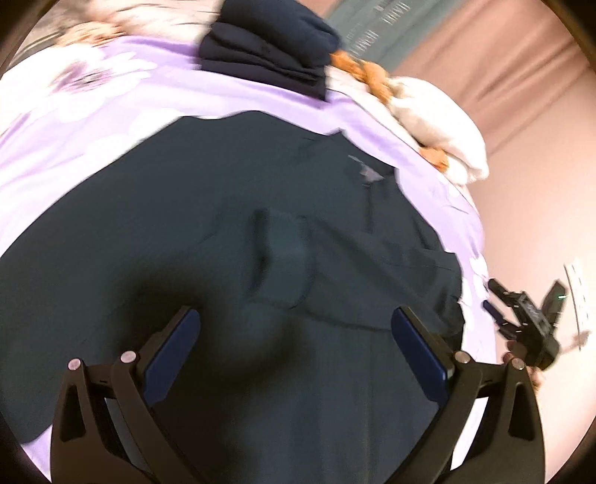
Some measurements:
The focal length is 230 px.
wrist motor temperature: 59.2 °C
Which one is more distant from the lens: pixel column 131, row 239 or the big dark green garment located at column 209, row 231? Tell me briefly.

the big dark green garment located at column 209, row 231

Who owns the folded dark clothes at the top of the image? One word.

Unknown

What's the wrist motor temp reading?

59.2 °C

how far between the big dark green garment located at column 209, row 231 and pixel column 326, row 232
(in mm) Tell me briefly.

About 131 millimetres apart.

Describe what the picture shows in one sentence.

A wrist-camera view of a dark garment spread on a purple floral sheet, with a folded dark stack behind it and another gripper at the right.

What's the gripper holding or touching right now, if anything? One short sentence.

The gripper looks empty, with its fingers open above the dark garment.

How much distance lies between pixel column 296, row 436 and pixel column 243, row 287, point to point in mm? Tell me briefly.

Estimated: 137 millimetres.

